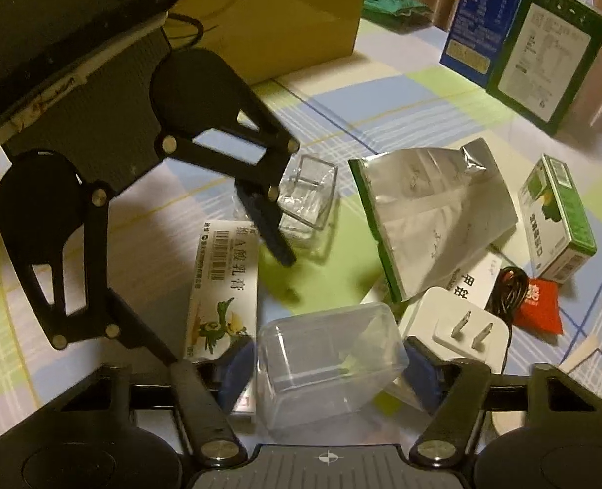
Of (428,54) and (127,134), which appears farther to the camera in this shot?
(428,54)

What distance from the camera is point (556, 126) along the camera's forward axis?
0.410 metres

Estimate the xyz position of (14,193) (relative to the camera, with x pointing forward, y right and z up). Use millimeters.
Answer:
(128, -130, 24)

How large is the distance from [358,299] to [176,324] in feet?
0.401

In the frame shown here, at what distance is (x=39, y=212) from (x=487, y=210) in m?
0.265

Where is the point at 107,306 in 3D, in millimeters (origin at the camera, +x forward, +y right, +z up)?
(165, -97, -30)

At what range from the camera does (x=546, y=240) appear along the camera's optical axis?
0.261 metres

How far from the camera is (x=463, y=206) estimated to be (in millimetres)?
212

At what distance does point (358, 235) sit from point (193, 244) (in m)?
0.126

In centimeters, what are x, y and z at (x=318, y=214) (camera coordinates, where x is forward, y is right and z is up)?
(28.8, 1.4, 2.3)

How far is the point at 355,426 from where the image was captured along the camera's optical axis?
192mm

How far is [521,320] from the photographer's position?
23.5cm

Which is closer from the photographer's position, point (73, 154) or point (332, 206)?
point (73, 154)

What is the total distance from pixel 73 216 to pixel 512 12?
0.554 metres

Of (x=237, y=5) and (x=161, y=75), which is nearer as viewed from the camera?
(x=161, y=75)

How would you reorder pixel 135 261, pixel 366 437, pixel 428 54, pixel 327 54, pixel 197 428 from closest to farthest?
pixel 197 428 → pixel 366 437 → pixel 135 261 → pixel 327 54 → pixel 428 54

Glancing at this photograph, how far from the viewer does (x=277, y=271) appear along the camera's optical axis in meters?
0.255

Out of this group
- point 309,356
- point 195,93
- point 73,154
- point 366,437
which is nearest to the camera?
point 309,356

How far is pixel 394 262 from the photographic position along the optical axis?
0.197 meters

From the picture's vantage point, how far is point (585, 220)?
240 mm

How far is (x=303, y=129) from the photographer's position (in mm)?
364

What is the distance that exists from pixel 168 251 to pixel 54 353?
0.372 ft

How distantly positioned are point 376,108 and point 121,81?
32.1cm
